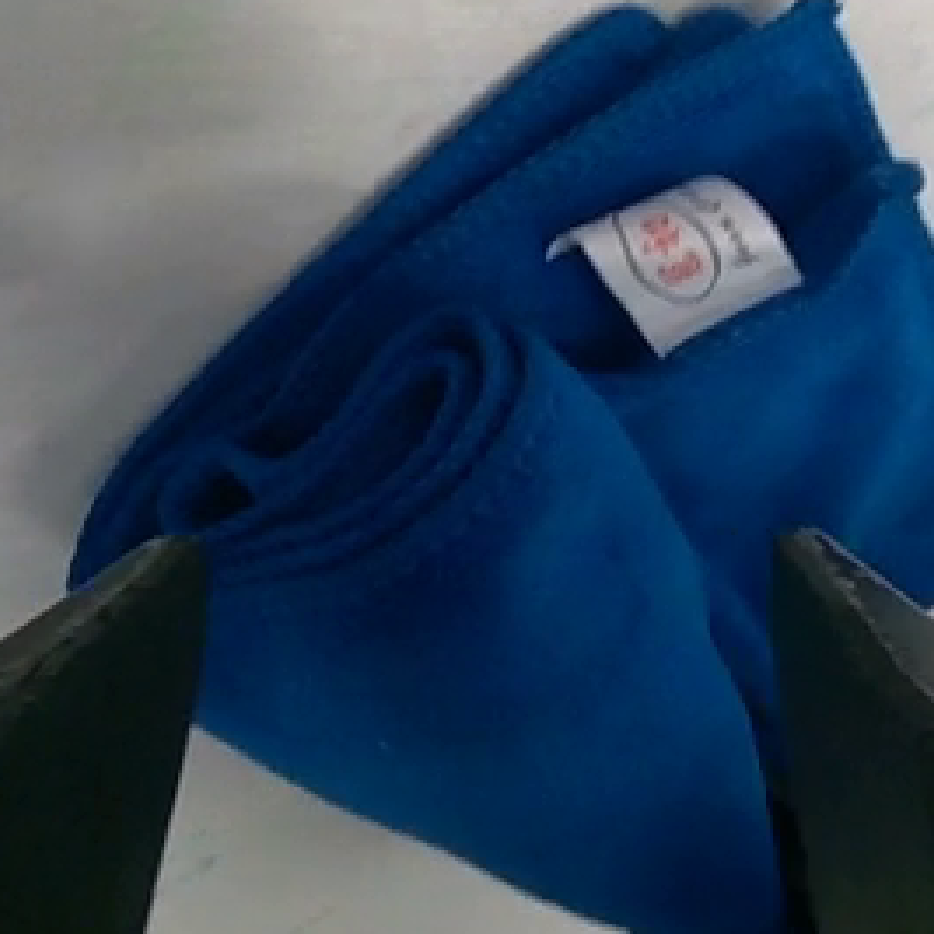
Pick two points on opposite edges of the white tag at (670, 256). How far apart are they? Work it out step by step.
Actual size ≈ 2.2 cm
Opposite edges: (641, 201), (708, 328)
Size in pixels = √((708 - 641)² + (328 - 201)²) = 144 px
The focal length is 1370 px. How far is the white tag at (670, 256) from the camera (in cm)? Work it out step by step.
Distance from the camera = focal length × actual size / size in pixels = 1370 × 2.2 / 144 = 20.9 cm
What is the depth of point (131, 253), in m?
0.183
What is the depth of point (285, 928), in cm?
27.2
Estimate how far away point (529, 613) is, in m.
0.183
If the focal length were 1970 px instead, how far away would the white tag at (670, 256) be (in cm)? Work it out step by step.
Distance from the camera = focal length × actual size / size in pixels = 1970 × 2.2 / 144 = 30.1 cm
